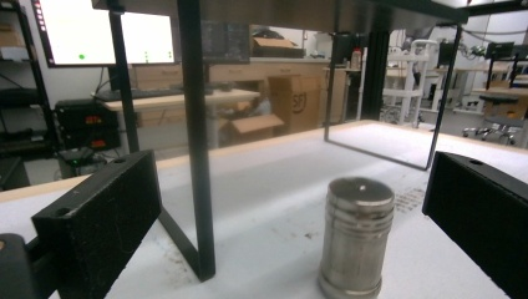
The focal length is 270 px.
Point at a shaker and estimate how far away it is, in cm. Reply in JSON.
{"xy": [354, 238], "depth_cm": 16.0}
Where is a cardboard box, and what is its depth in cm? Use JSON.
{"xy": [301, 101], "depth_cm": 281.2}
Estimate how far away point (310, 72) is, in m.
3.14
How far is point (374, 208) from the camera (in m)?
0.15
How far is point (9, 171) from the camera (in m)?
1.13
